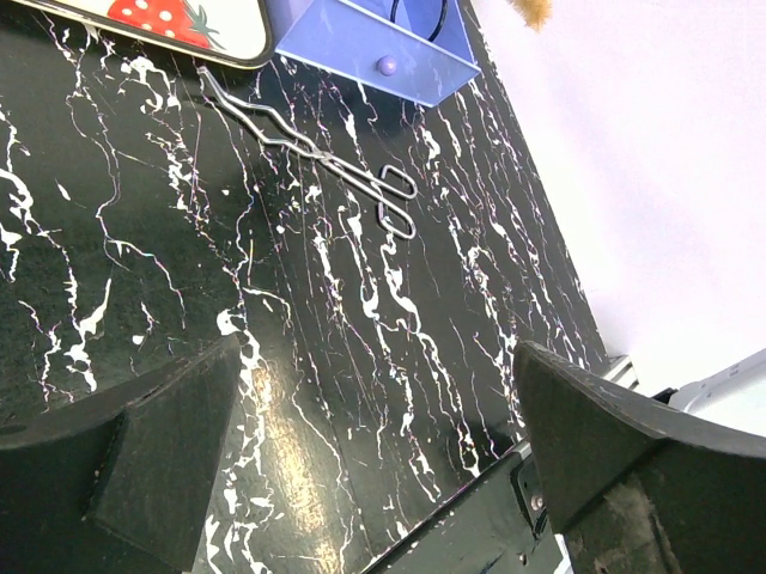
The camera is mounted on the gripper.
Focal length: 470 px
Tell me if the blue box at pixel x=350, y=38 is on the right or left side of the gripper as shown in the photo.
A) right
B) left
B

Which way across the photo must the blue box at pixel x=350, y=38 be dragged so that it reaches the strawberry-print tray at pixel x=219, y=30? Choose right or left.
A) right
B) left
B

